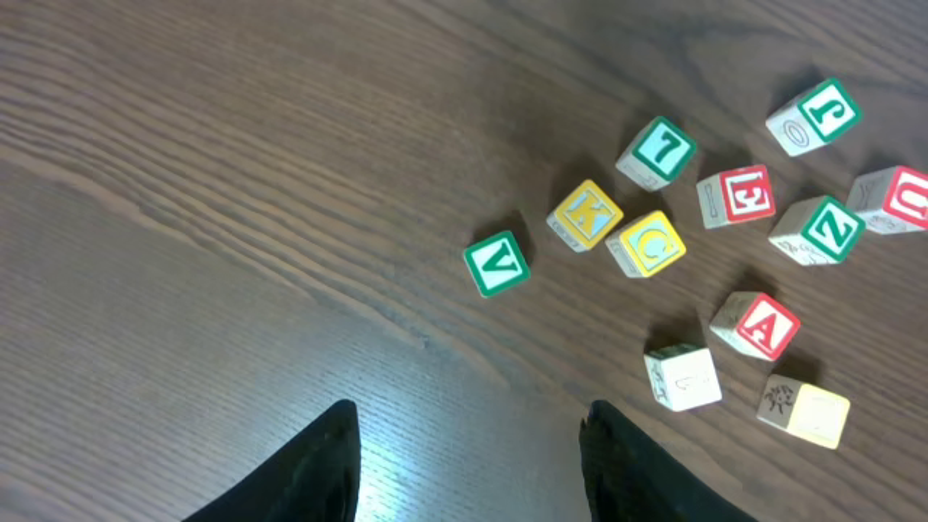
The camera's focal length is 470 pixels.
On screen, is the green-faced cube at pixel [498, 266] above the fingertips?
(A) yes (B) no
(A) yes
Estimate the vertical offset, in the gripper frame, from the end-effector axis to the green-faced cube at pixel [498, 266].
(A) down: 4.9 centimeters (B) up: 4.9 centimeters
(A) down: 4.9 centimeters
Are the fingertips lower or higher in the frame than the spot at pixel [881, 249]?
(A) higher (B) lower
(B) lower
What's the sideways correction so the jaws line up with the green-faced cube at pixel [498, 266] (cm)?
right: 1.8 centimeters
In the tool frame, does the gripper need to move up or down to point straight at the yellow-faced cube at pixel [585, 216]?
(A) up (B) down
(B) down
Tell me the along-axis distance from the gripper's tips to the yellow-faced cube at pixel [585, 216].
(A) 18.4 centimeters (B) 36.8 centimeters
(A) 18.4 centimeters
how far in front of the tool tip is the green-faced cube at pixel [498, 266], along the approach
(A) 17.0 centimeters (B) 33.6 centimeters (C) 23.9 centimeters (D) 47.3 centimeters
(A) 17.0 centimeters
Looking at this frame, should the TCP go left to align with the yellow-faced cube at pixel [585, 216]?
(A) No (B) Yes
(A) No
